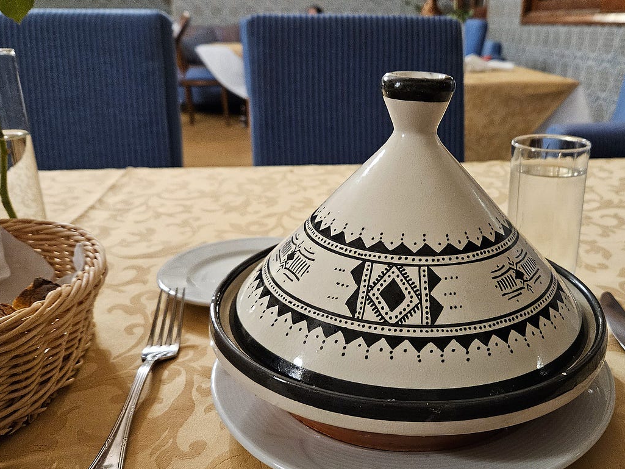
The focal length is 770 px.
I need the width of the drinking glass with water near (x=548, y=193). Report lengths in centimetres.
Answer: 7.1 centimeters
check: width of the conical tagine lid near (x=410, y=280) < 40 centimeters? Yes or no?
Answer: yes
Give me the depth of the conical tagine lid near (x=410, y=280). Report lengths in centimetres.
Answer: 45.5 centimeters
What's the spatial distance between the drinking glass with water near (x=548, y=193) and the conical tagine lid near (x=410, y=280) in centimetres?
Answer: 31.2 centimeters
